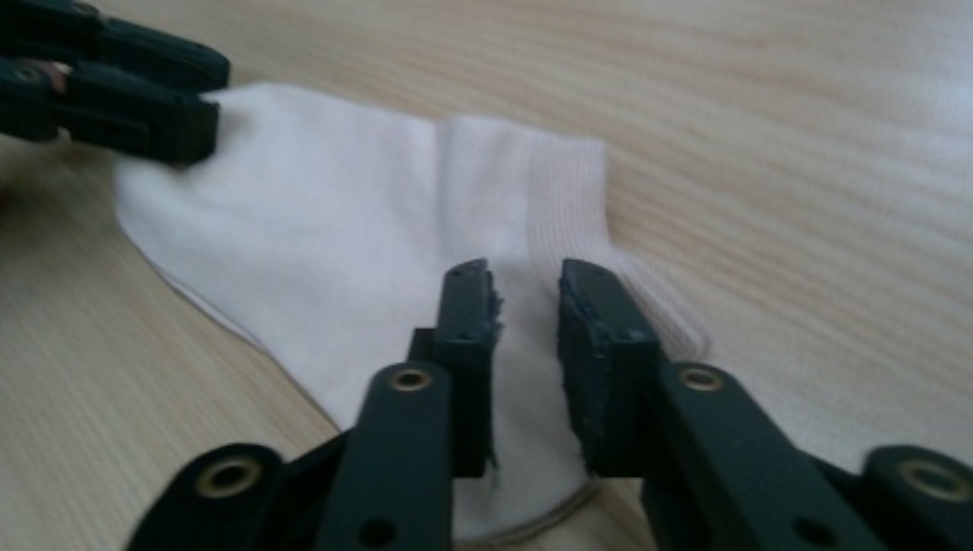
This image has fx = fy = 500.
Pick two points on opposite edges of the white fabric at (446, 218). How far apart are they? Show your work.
True size ≈ 8.5 cm
Endpoints: (300, 384), (527, 128)
Size in the image = √((527 - 300)² + (384 - 128)²) = 342 px
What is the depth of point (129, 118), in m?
0.155
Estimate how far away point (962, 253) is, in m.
0.107
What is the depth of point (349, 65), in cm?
19.7
